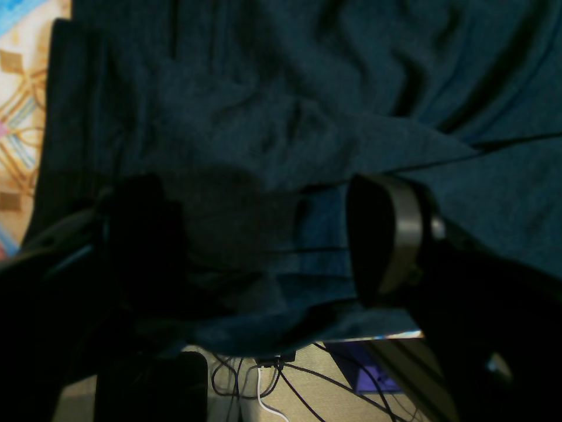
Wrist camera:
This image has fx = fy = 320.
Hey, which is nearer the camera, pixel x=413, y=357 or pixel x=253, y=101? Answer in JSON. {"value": "pixel x=253, y=101"}
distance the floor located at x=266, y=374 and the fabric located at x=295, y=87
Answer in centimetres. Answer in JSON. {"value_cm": 102.6}
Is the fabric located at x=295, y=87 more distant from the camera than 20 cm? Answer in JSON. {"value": false}
